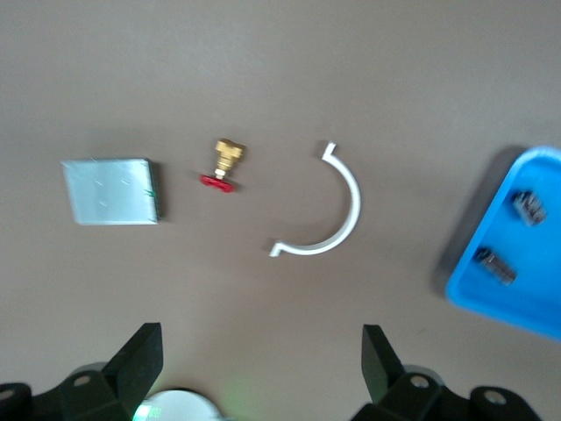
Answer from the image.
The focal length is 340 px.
Q1. How long is the capacitor @ x=527, y=207 in actual size? Answer in a sentence.
A1. In the real world, the longest dimension of the capacitor @ x=527, y=207 is about 0.057 meters.

Q2. Tell me the distance between the capacitor @ x=527, y=207 and the tray @ x=526, y=299. Answer in a sentence.
A2. The distance separating the capacitor @ x=527, y=207 and the tray @ x=526, y=299 is roughly 0.175 meters.

